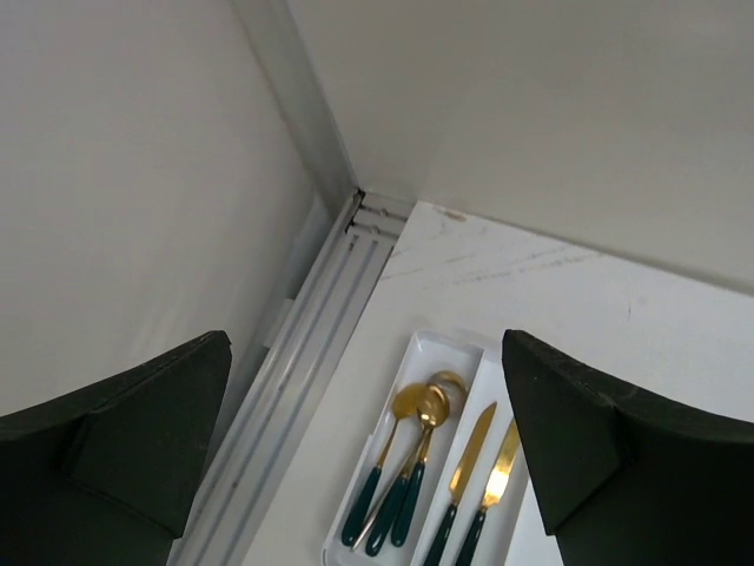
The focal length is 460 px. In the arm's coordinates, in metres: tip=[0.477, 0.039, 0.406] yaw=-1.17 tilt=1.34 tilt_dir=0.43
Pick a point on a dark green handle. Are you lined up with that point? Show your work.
Dark green handle: pixel (351, 527)
Going straight down, the gripper lands at: (427, 457)
Offset right in the picture ~ -0.081 m
Offset up in the picture ~ -0.067 m
Picture right, in the arm's axes = (cos(yaw), sin(yaw)) = (cos(-1.17), sin(-1.17)) = (0.390, -0.921)
Picture up, in the arm's axes = (-sin(yaw), cos(yaw)) = (0.921, 0.390)
Move = offset right * picture right + offset up * picture up = -0.081 * (0.390, -0.921) + (-0.067) * (0.921, 0.390) = (-0.093, 0.048) m
Target = tip + move = (0.477, 0.039) + (-0.093, 0.048) = (0.384, 0.087) m
Distance to move = sqrt((-0.093)**2 + 0.048**2) = 0.105 m
Lined up (within 0.02 m)? 0.105 >= 0.02, so no
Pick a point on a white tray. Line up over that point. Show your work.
White tray: pixel (432, 353)
Going straight down, the gripper lands at: (427, 457)
Offset right in the picture ~ 0.012 m
Offset up in the picture ~ 0.113 m
Picture right, in the arm's axes = (cos(yaw), sin(yaw)) = (cos(-1.17), sin(-1.17)) = (0.390, -0.921)
Picture up, in the arm's axes = (-sin(yaw), cos(yaw)) = (0.921, 0.390)
Move = offset right * picture right + offset up * picture up = 0.012 * (0.390, -0.921) + 0.113 * (0.921, 0.390) = (0.109, 0.033) m
Target = tip + move = (0.477, 0.039) + (0.109, 0.033) = (0.586, 0.072) m
Distance to move = sqrt(0.109**2 + 0.033**2) = 0.114 m
Lined up before the move (within 0.02 m)? 0.114 >= 0.02, so no
